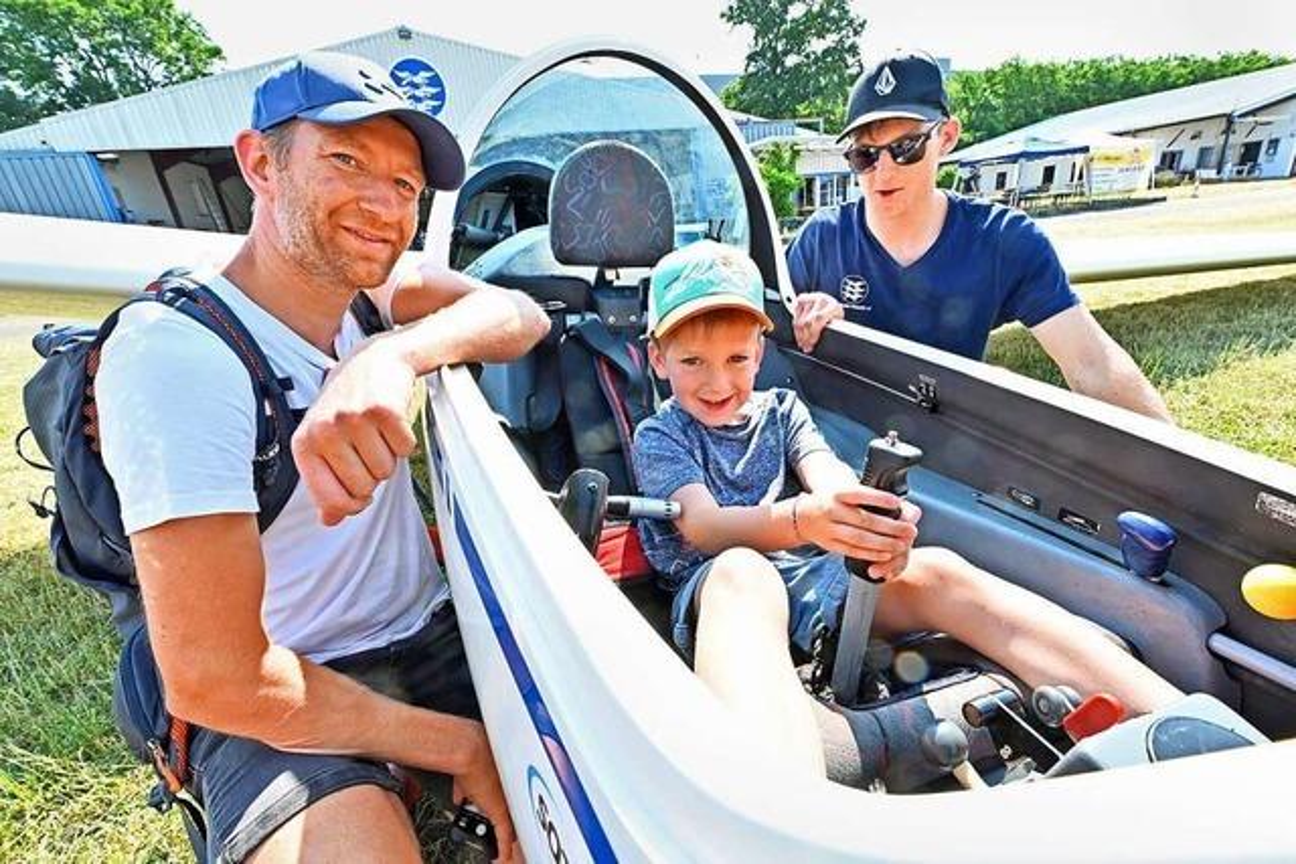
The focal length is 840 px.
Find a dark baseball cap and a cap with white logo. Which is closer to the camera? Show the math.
Dark baseball cap: at (353, 104), depth: about 87.5 cm
Cap with white logo: at (703, 286), depth: about 107.7 cm
Comparison: 87.5 < 107.7
Closer: dark baseball cap
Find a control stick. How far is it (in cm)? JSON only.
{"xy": [865, 587], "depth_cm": 86.7}
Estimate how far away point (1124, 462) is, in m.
0.97
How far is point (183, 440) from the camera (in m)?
0.74
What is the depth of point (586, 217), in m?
1.53
